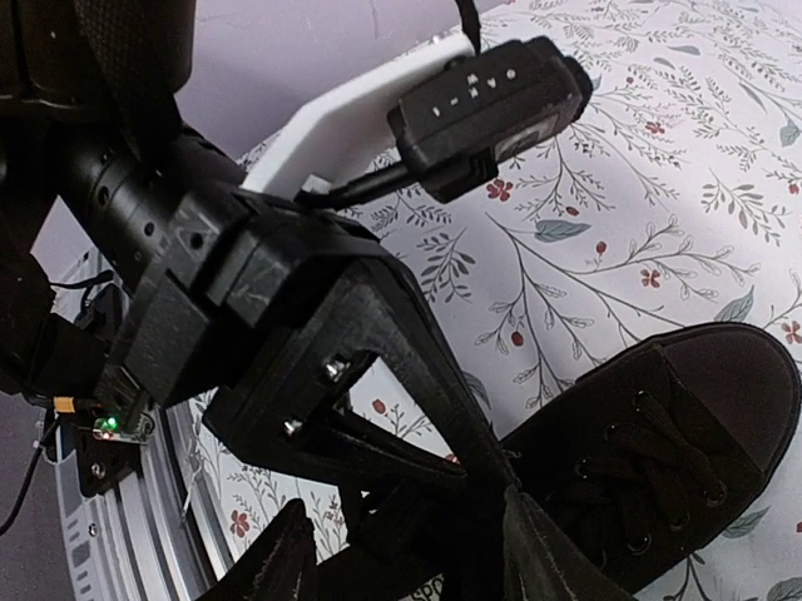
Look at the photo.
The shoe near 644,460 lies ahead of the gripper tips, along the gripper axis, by 1.0 inches.
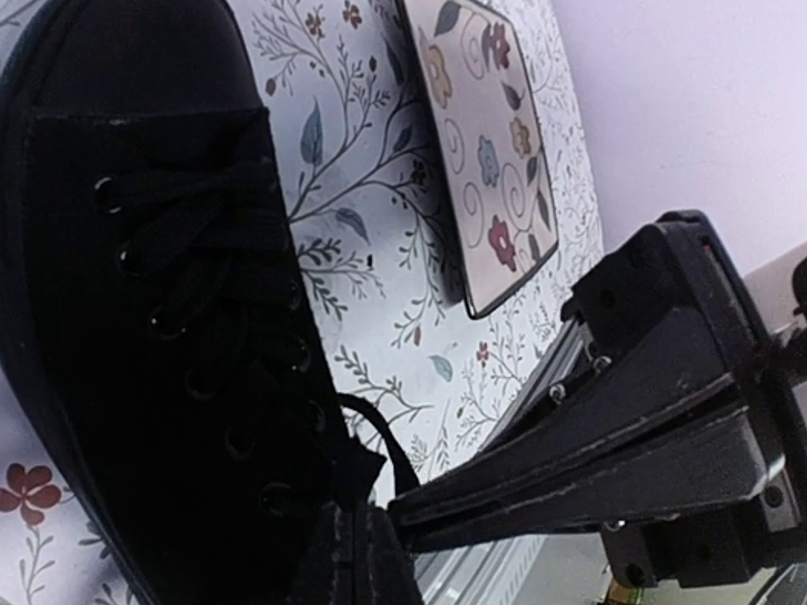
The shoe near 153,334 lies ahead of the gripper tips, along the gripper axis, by 1.3 inches.
